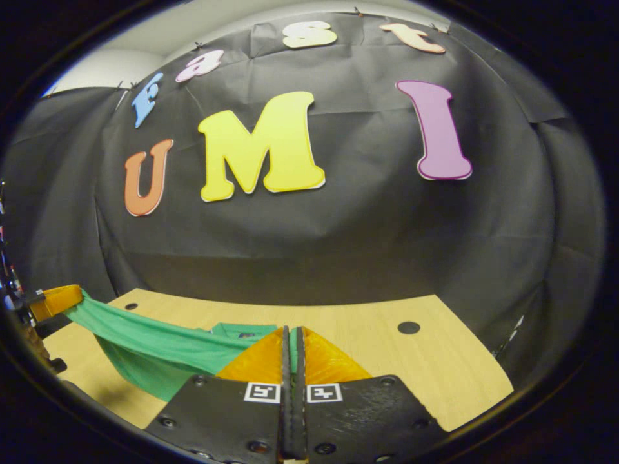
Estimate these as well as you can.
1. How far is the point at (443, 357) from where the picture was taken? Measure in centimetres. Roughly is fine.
27
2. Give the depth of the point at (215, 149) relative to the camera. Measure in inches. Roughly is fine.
19
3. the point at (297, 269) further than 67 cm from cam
no
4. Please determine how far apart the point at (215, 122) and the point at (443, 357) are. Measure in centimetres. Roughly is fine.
87
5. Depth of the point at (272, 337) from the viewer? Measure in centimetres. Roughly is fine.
12
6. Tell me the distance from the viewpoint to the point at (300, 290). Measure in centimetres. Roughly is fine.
53
